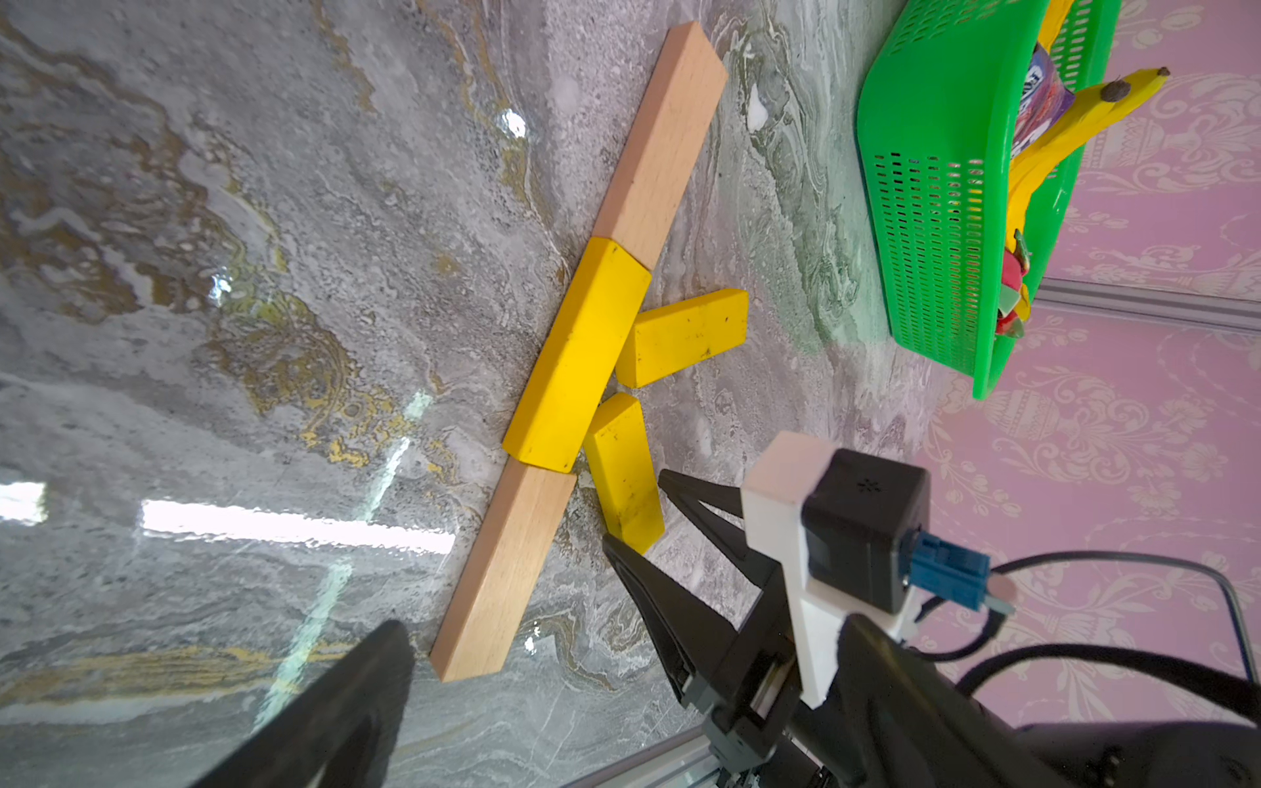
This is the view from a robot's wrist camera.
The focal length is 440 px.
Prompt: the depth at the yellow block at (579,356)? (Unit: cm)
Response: 18.1 centimeters.

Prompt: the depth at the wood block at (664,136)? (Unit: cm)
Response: 18.1 centimeters.

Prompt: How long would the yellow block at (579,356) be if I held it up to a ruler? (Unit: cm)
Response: 9.0 centimeters.

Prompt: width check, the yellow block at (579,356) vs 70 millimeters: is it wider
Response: No.

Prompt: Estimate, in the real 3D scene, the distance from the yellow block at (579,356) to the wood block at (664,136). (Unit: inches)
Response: 3.6 inches.

